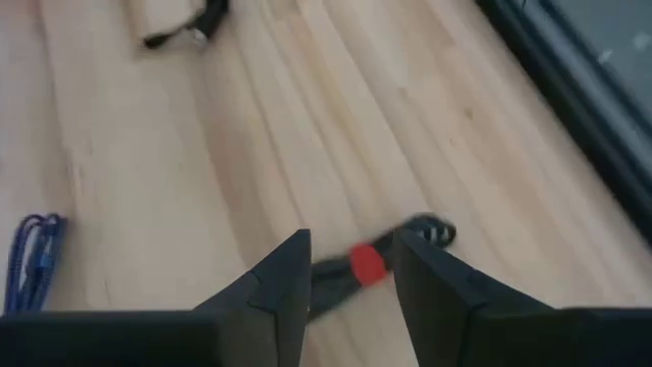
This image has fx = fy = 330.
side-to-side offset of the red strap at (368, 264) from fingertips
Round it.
It's 2 centimeters to the right.

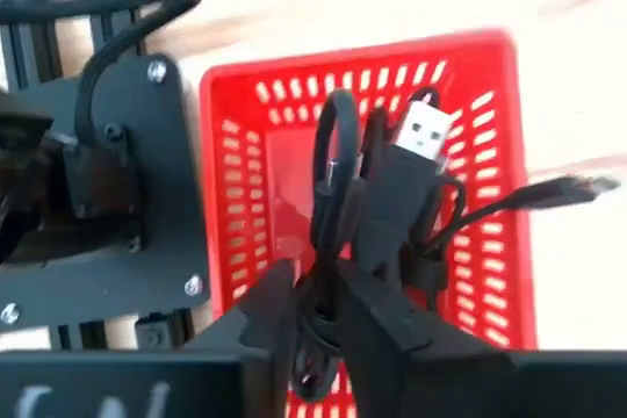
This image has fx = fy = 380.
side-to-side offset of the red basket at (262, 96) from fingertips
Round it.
It's 2 centimeters to the left.

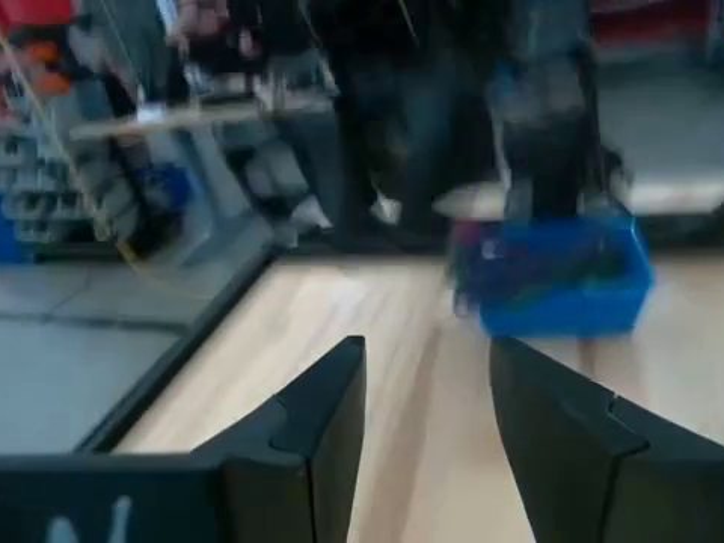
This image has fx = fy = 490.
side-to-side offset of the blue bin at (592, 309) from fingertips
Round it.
It's 16 centimeters to the right.

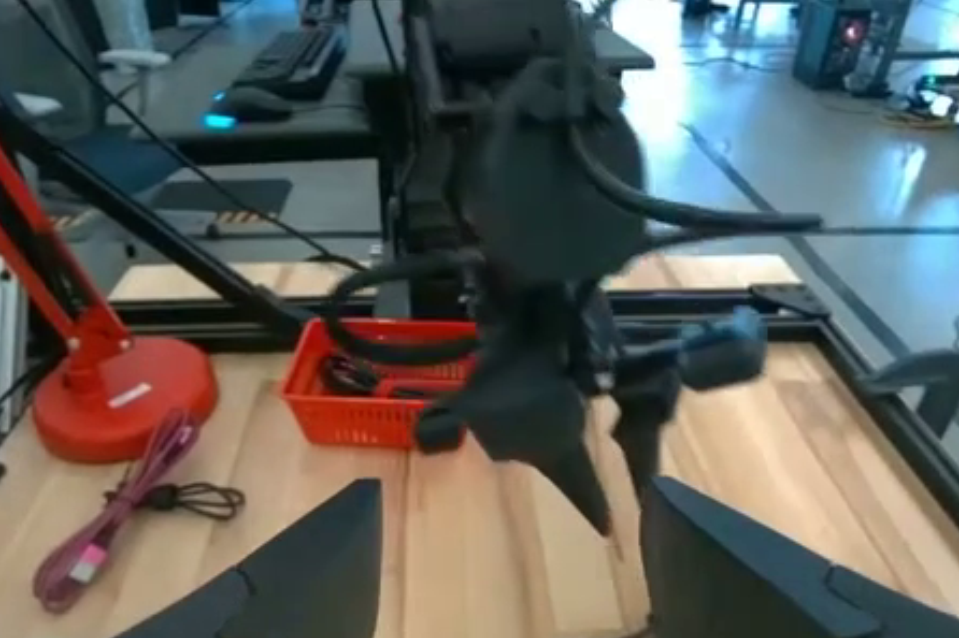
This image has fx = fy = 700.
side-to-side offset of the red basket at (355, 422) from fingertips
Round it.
It's 8 centimeters to the left.

